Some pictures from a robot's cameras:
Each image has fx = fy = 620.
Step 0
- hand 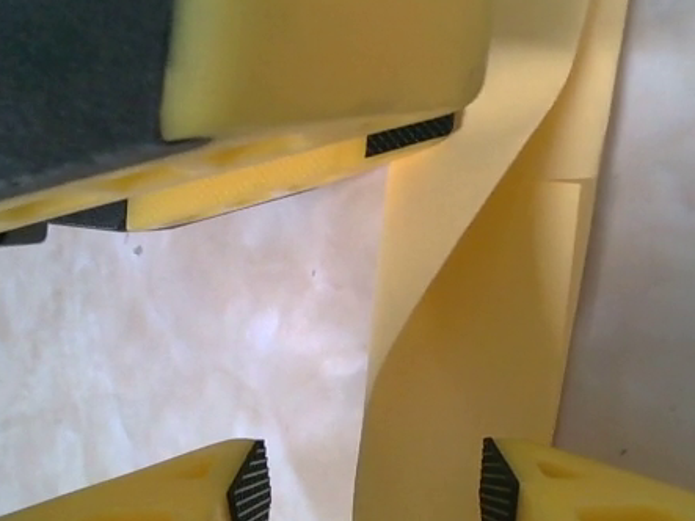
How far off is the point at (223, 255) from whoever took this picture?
164 mm

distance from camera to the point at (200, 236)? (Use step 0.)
173 mm

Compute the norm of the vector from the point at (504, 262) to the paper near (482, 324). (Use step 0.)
11 mm

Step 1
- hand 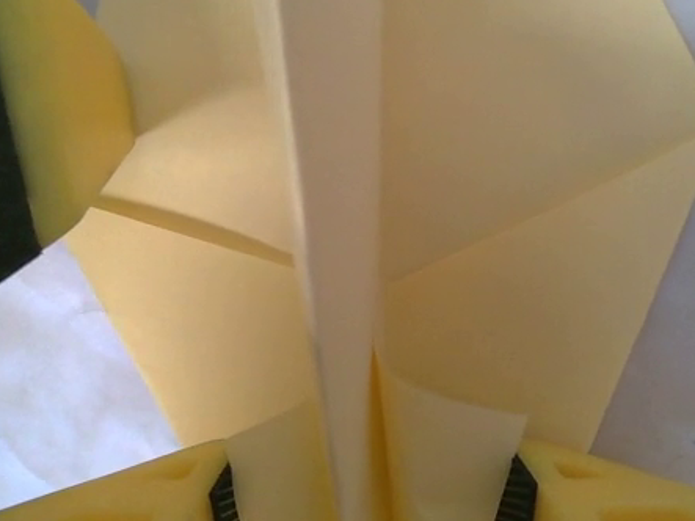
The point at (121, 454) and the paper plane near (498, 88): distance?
101 mm

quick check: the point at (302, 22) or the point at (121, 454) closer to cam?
The point at (302, 22)

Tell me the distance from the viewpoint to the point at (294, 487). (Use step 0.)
138 mm

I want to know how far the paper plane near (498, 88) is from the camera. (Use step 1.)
85 mm

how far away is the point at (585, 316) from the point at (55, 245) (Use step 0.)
218 mm

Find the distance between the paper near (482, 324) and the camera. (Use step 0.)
105 mm

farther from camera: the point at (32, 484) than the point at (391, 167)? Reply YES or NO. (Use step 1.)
YES

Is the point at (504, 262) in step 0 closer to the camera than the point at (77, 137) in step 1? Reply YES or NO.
NO

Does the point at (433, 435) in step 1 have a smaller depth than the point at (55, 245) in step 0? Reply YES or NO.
YES

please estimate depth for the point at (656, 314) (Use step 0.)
86 mm

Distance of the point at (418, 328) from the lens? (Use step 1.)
95 mm

